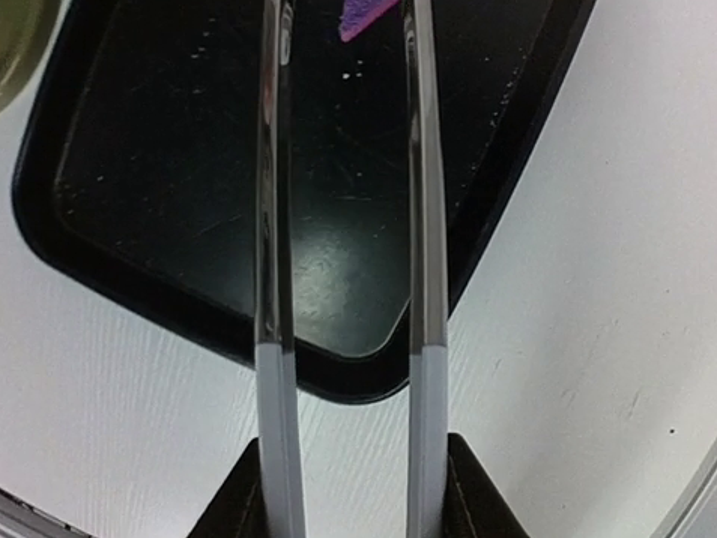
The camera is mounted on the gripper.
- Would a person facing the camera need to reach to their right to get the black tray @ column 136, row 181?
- yes
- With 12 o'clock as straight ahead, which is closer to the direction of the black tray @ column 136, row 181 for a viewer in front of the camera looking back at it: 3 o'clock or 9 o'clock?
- 3 o'clock
